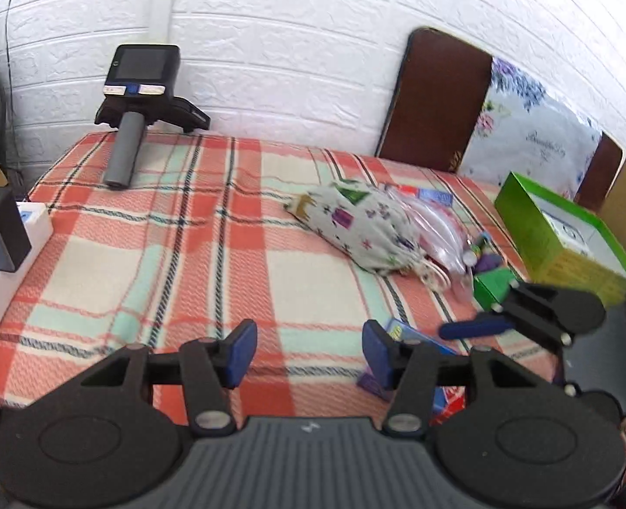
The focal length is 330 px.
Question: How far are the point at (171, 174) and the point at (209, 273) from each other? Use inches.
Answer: 6.5

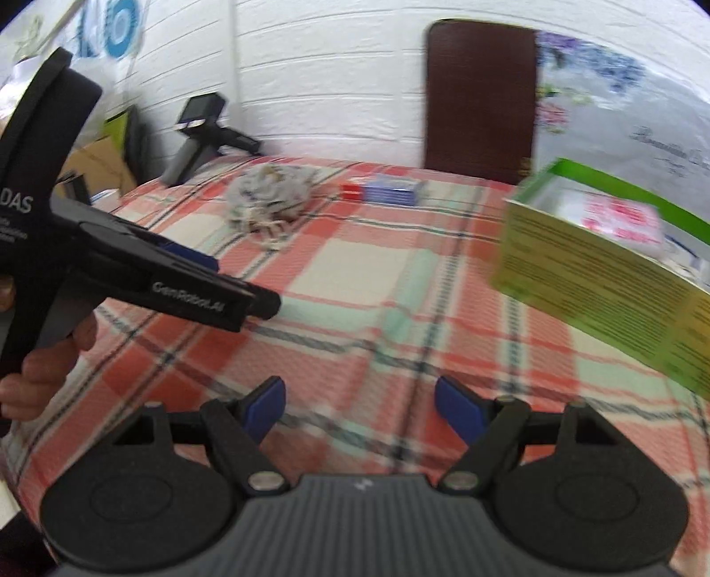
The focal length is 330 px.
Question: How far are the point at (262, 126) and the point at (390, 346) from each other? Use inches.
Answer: 22.3

